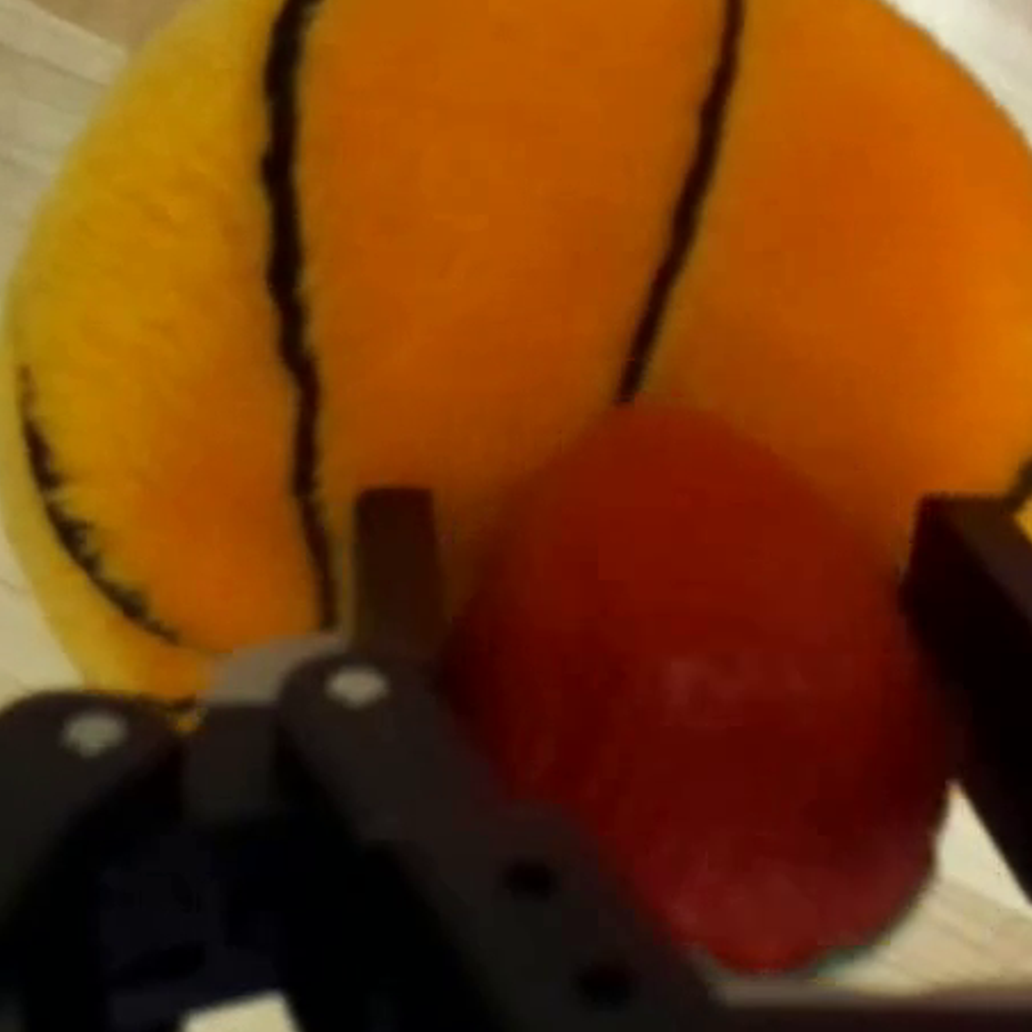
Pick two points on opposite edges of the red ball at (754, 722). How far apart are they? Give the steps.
Real span: about 4.8 cm
Edge pixels: (518, 501), (925, 882)
Span in pixels = sqrt((925 - 518)^2 + (882 - 501)^2) = 558 px
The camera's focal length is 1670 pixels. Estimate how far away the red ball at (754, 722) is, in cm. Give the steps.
Depth = focal length * real span / span in pixels = 1670 * 4.8 / 558 = 14.4 cm
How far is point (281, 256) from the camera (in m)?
0.17
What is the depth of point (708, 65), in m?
0.18
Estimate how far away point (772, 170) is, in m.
0.17
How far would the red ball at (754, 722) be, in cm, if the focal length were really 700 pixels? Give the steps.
Depth = focal length * real span / span in pixels = 700 * 4.8 / 558 = 6.0 cm
